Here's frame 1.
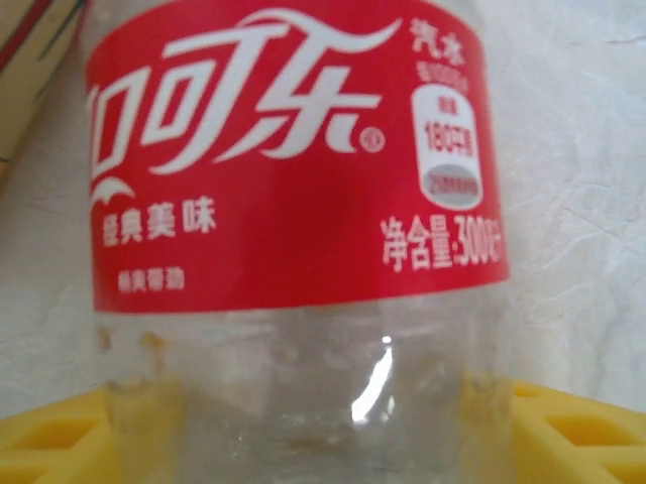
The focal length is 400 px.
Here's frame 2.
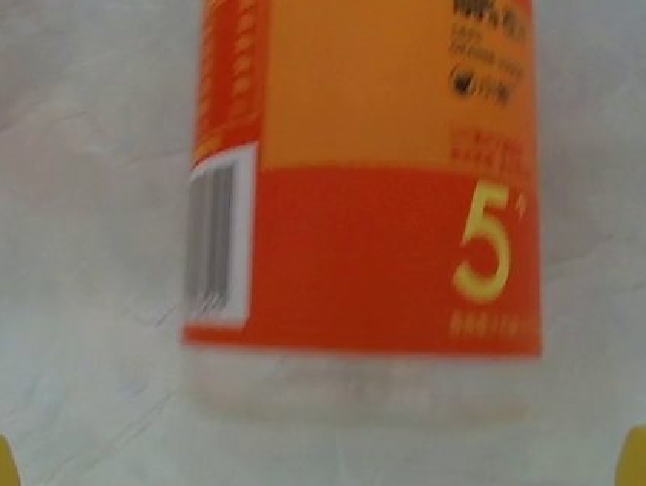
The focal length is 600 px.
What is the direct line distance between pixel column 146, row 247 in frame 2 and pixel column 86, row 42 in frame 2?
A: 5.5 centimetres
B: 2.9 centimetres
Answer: A
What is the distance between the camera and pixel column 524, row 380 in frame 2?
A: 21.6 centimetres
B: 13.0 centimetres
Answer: B
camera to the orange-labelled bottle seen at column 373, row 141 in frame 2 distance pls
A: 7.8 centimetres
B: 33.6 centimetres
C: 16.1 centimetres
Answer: A
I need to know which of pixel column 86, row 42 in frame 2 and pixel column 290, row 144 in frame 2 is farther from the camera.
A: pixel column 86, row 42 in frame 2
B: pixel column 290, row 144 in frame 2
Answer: A
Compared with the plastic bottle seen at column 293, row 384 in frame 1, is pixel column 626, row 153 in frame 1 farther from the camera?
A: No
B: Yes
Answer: B
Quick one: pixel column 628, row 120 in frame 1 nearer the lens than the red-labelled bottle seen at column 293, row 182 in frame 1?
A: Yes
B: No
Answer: B
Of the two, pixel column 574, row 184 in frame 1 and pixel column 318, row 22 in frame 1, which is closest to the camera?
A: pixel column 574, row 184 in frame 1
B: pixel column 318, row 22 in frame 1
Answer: B
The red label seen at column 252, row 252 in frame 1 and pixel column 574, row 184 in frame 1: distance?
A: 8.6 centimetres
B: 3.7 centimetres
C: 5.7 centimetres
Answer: A
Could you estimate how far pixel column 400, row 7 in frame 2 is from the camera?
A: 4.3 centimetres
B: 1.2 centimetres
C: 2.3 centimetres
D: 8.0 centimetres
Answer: D
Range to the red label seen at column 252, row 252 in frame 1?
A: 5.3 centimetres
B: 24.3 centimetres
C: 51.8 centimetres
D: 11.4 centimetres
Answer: A
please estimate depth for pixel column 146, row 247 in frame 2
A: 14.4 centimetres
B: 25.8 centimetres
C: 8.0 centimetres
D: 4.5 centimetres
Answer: A
